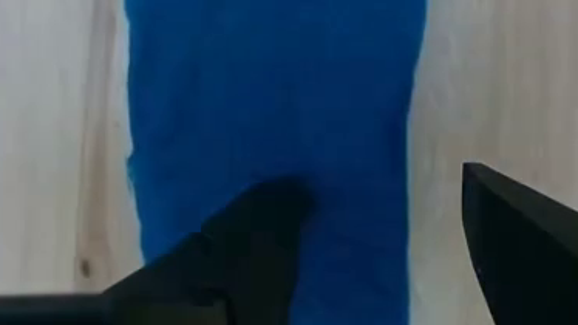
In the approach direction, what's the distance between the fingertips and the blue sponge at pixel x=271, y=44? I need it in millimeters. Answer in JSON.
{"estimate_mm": 9}
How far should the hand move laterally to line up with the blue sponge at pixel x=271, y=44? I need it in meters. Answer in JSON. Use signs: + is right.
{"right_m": -0.023}
